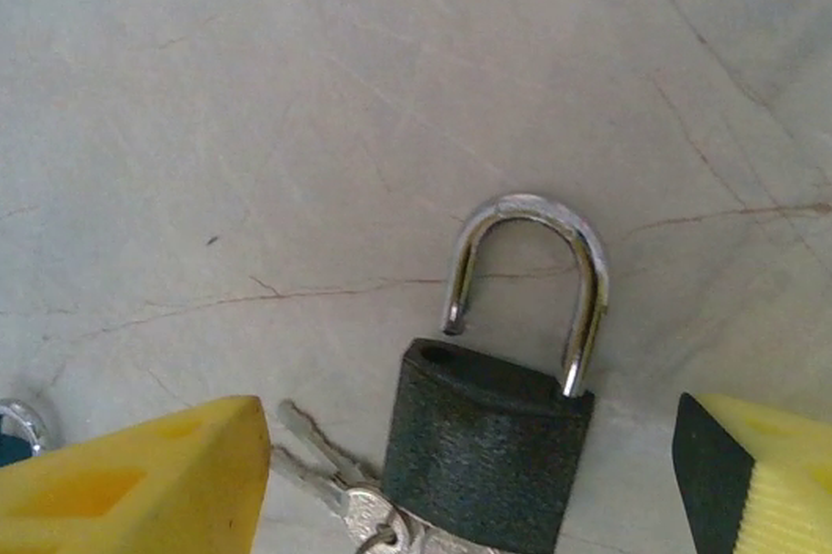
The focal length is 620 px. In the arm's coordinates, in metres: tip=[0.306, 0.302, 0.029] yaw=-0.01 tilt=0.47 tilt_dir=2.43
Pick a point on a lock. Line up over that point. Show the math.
Lock: at (485, 443)
Going straight down, the gripper lands at: (473, 423)
Gap right in the picture ≈ 0.002 m
Gap up in the picture ≈ -0.003 m
Picture right, in the arm's axes = (cos(yaw), sin(yaw)) = (cos(-0.01), sin(-0.01)) = (1.000, -0.010)
Picture up, in the arm's axes = (-sin(yaw), cos(yaw)) = (0.010, 1.000)
Move = gap right · picture right + gap up · picture up = 0.002 · (1.000, -0.010) + (-0.003) · (0.010, 1.000) = (0.002, -0.003) m
Target = tip + move = (0.306, 0.302) + (0.002, -0.003) = (0.308, 0.299) m
Length of the move = √(0.002² + (-0.003)²) = 0.004 m
Lined up before moving (within 0.02 m)? 0.004 < 0.02, so yes
